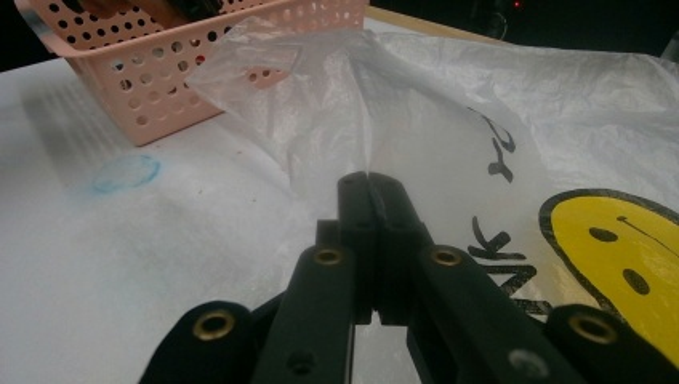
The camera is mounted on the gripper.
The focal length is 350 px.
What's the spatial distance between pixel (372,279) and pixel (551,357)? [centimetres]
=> around 4 centimetres
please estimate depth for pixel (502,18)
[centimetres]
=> around 163 centimetres
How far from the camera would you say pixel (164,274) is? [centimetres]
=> around 19 centimetres
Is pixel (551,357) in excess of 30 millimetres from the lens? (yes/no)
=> yes
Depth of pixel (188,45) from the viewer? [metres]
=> around 0.27 metres
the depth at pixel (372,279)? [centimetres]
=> around 8 centimetres
